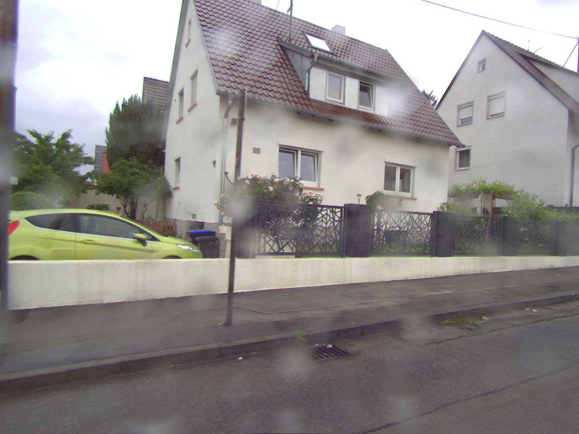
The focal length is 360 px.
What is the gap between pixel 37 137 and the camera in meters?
15.6

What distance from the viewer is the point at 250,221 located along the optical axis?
6571 mm

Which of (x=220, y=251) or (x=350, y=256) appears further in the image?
(x=220, y=251)

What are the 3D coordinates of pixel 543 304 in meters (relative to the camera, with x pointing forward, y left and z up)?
(6.99, -4.99, -1.65)

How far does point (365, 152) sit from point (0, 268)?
10.9 metres

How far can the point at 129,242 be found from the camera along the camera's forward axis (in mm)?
7015

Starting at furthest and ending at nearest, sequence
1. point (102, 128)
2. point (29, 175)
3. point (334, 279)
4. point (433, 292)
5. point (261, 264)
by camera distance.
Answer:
point (102, 128), point (29, 175), point (433, 292), point (334, 279), point (261, 264)

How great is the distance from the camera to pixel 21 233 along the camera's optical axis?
6.24 metres

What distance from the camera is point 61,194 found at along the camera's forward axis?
15.4 metres

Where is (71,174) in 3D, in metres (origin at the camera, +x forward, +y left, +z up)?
(15.80, 9.67, 1.83)

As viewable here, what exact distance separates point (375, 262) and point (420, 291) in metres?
1.70

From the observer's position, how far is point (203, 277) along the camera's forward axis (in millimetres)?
6127

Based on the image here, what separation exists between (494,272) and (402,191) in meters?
5.25

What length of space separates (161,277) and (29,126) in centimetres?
1329

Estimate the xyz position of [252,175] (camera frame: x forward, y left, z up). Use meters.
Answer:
(8.71, 0.91, 0.97)

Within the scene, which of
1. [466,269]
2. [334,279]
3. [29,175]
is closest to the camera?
[334,279]

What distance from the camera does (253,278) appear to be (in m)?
6.50

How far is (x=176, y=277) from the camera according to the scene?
19.3ft

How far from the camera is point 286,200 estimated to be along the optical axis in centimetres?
807

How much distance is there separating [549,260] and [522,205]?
2980mm

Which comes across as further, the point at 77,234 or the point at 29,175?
the point at 29,175

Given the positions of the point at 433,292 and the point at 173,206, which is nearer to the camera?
the point at 433,292

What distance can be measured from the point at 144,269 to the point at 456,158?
2319 cm
